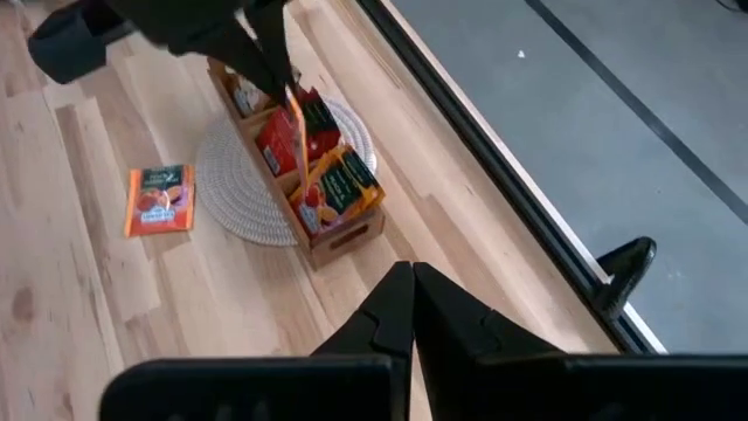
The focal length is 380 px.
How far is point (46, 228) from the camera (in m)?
0.377
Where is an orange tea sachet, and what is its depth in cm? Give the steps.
Pixel: (161, 186)
Opposite edges: (129, 201), (193, 201)
Size in pixels = 193 - 129 = 64 px
Real size ≈ 6.6 cm
Depth = focal length · real size / size in pixels = 380 · 6.6 / 64 = 39.2 cm
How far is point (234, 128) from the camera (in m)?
0.432
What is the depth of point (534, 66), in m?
1.667
